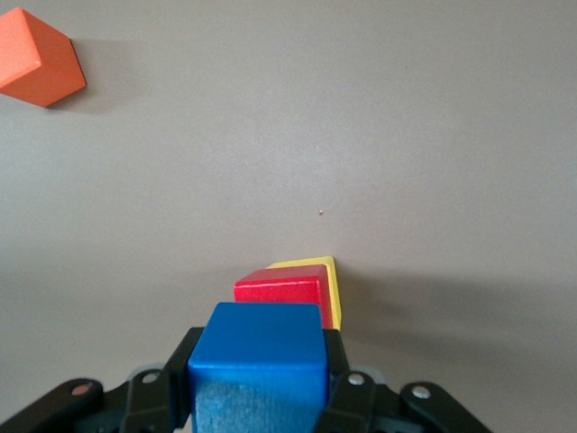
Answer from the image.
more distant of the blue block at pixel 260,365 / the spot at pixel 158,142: The spot at pixel 158,142
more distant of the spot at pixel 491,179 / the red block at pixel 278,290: The spot at pixel 491,179
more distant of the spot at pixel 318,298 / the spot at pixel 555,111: The spot at pixel 555,111
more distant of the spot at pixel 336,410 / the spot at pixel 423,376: The spot at pixel 423,376
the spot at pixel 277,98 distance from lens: 292 mm
